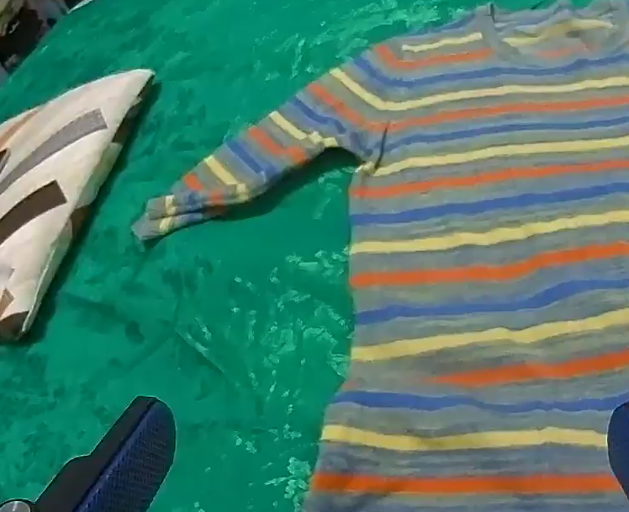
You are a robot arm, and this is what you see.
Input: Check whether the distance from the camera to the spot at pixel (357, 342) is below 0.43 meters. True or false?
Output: true
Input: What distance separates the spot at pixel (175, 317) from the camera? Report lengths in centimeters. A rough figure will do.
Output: 38
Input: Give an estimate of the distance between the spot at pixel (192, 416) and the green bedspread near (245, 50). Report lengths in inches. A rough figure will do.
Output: 18
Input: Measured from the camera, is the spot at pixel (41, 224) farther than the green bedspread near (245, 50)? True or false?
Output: false
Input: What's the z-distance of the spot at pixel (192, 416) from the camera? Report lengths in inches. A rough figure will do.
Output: 13
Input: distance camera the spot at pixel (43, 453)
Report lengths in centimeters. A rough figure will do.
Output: 35
